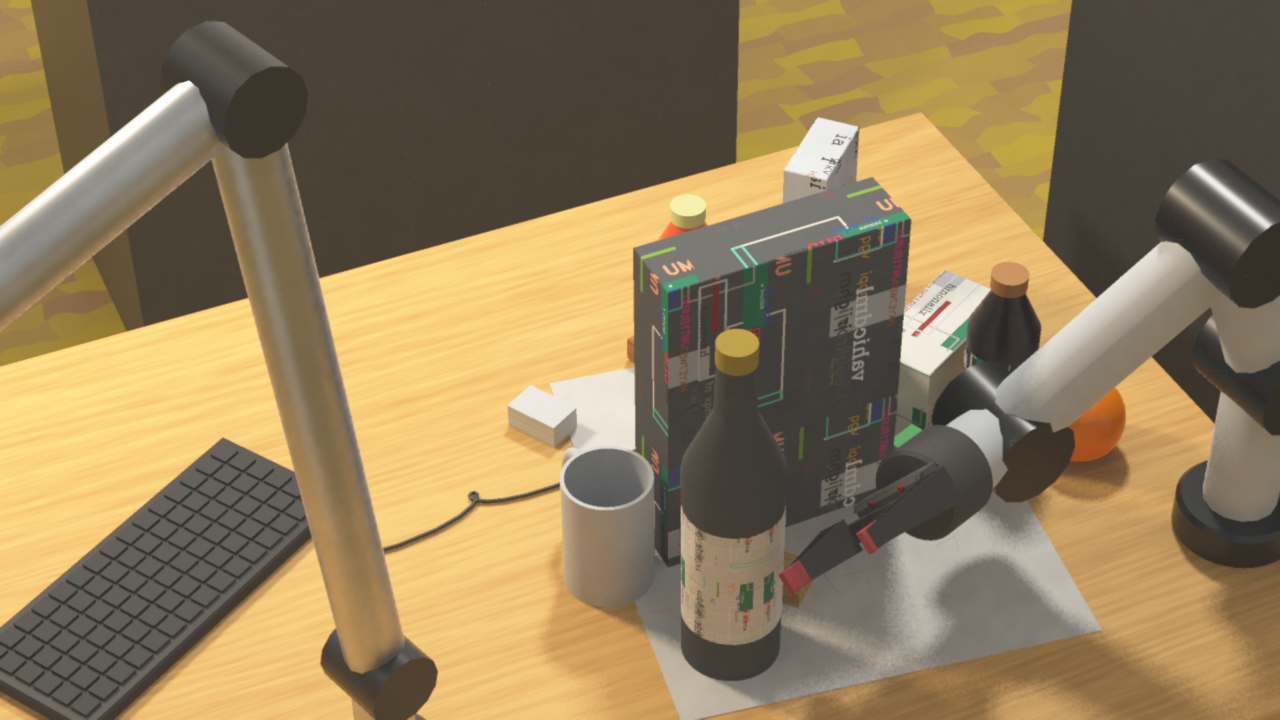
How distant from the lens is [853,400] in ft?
6.453

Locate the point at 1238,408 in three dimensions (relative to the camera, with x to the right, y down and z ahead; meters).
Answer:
(0.454, 0.037, 1.912)

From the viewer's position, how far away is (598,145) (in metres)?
3.547

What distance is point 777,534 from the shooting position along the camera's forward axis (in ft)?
5.976

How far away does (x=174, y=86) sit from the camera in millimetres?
1389

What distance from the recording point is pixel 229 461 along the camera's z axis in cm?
207.0

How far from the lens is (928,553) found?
200.1 centimetres

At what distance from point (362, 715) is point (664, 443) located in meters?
0.318

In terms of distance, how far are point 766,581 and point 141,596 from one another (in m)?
0.491

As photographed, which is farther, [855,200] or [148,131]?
[855,200]

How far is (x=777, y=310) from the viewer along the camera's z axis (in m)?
1.869

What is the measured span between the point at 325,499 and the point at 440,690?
1.099 feet

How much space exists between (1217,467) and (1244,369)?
115mm

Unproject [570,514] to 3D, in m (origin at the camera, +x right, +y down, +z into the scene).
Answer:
(-0.053, 0.117, 1.912)

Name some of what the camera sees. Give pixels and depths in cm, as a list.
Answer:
- keyboard [153,586]: 195.7 cm
- box [806,328]: 189.4 cm

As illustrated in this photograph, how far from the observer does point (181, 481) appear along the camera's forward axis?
6.717 feet

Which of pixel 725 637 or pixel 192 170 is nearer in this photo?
pixel 192 170

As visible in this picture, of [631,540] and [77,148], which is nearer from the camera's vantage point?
[631,540]
